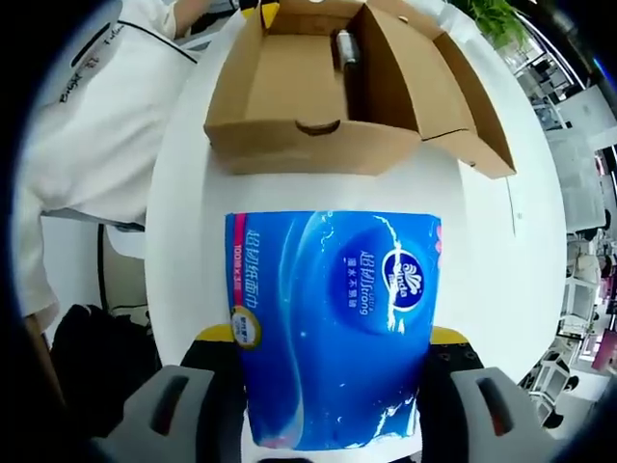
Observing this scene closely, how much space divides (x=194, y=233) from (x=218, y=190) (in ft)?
0.172

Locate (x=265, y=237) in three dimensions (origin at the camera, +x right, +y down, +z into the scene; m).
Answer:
(-0.022, 0.001, 0.071)

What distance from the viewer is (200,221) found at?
183 mm

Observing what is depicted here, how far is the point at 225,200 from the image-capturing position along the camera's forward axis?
18.8 cm

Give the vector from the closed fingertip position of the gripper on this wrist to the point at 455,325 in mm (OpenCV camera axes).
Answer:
(170, 70, 93)

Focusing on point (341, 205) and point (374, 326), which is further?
point (341, 205)

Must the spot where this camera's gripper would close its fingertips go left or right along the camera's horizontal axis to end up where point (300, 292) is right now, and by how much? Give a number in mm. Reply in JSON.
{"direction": "left", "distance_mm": 20}

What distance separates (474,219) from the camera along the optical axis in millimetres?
239

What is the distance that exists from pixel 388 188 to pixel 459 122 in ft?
0.414

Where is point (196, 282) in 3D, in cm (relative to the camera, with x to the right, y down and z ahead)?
(-13.5, 4.9, 17.7)

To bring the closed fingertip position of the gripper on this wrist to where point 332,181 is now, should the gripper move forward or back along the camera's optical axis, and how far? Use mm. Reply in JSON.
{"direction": "forward", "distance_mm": 80}

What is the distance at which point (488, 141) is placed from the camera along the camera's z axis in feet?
0.596

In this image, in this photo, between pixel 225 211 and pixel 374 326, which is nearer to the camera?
pixel 374 326

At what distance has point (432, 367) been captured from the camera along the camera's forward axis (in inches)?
2.36

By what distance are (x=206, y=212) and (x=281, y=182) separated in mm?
86

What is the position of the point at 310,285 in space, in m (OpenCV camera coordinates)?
(-0.005, 0.017, 0.067)

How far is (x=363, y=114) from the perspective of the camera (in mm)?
218

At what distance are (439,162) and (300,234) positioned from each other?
0.253 metres

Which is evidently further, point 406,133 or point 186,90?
point 186,90

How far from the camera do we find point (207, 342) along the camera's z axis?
7.4 cm

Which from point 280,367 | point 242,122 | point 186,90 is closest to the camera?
point 280,367

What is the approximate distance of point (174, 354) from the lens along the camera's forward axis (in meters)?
0.161

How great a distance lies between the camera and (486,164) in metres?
0.145

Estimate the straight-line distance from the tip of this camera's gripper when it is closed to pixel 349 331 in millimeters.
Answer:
68

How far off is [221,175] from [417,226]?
19.7 cm

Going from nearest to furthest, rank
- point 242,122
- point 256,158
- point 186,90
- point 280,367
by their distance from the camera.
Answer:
point 280,367, point 242,122, point 256,158, point 186,90

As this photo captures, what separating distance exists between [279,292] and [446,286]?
9.25 inches
